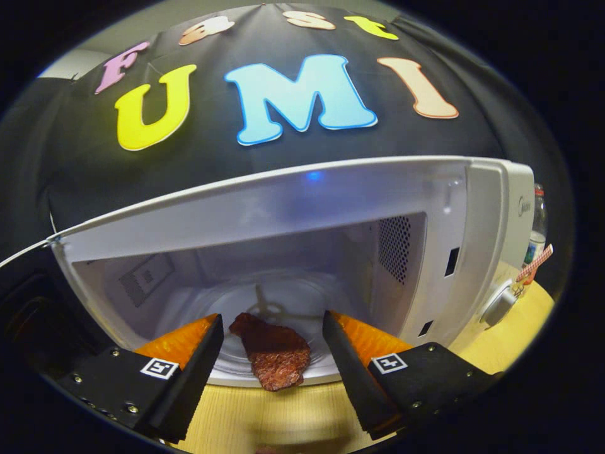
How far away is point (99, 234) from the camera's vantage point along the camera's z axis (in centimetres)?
7.9

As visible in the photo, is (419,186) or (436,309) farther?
(436,309)

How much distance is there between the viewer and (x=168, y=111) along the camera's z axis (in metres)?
0.39

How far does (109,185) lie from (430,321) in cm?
76.0

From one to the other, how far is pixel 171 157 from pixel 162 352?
52.3cm

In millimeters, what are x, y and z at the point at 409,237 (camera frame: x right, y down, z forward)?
(70, 7, 120)

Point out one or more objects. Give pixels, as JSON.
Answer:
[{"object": "bottle", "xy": [538, 227]}, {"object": "food", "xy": [273, 353]}, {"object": "wooden table", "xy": [499, 343]}]

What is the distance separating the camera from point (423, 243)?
10.4cm

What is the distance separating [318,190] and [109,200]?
0.66 m

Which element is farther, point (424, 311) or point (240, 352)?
point (240, 352)

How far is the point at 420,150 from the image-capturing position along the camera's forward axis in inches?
16.50

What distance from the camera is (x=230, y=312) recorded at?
0.784ft

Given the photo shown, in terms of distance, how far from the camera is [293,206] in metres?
0.09

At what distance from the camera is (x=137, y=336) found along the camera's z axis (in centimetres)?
13.5

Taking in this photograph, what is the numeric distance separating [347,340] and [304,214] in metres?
0.09

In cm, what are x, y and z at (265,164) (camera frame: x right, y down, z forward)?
(-8.1, -16.7, 45.0)

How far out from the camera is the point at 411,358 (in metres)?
0.07

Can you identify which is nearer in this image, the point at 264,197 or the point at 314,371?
the point at 264,197
